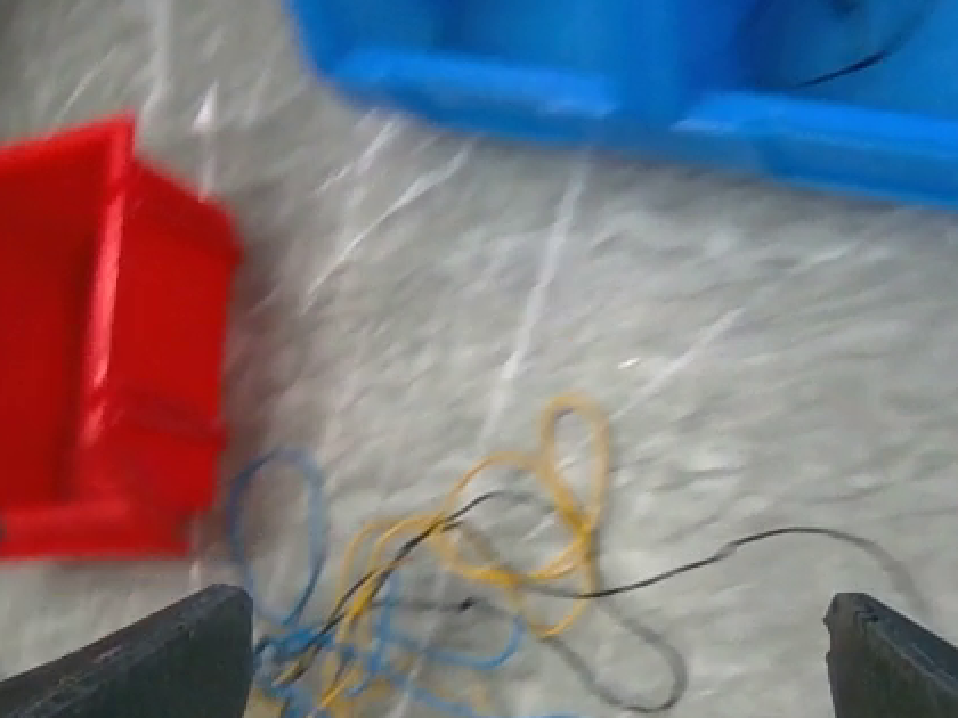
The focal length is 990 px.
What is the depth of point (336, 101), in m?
0.468
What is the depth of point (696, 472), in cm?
37.5
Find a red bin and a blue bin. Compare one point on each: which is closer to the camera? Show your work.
Red bin: at (60, 420), depth ~ 49.2 cm
Blue bin: at (920, 71), depth ~ 36.6 cm
Comparison: 36.6 < 49.2
Closer to the camera: blue bin
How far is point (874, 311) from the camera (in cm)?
36.2
